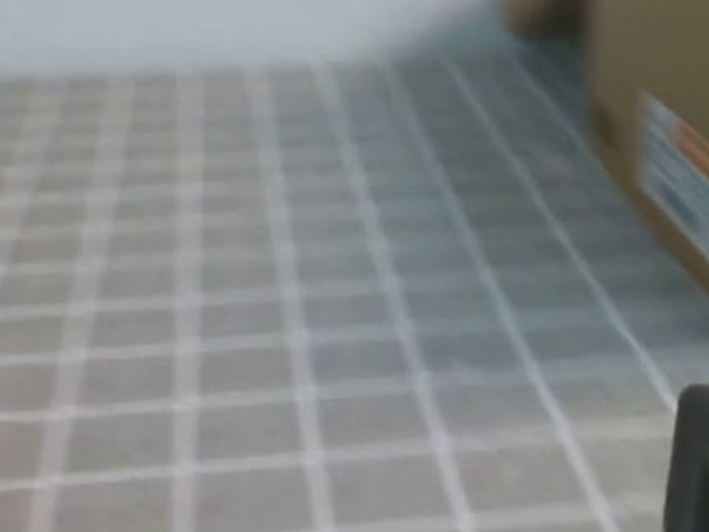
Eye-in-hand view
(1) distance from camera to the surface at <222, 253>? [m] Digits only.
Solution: 0.53
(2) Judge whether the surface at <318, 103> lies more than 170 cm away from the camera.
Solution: No
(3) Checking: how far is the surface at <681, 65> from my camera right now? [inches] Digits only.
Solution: 18
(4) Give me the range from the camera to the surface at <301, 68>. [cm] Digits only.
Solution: 77
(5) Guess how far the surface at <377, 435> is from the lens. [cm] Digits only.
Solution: 40
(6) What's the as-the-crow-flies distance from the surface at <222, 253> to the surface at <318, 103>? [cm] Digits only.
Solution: 21
